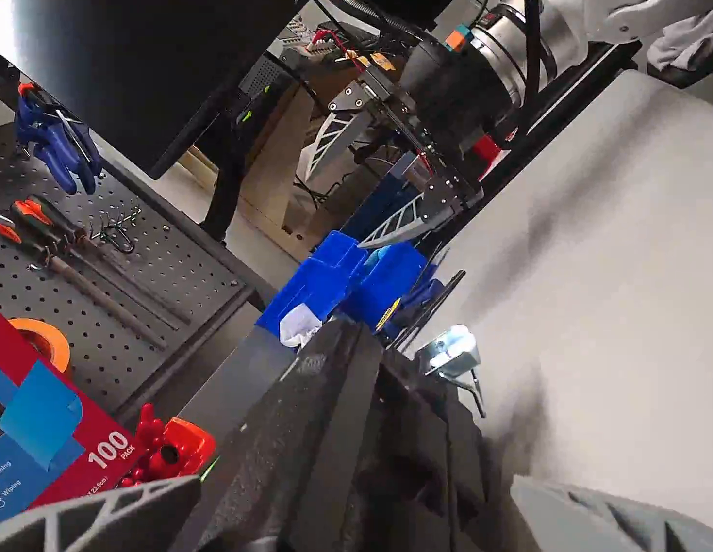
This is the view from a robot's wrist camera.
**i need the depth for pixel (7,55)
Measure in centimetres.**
60.4 cm

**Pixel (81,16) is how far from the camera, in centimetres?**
60.9 cm

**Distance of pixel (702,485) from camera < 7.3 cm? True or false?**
False

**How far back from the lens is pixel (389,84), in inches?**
16.2 in

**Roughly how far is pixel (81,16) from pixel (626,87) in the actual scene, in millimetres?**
702 mm

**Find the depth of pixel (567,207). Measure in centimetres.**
42.8 cm

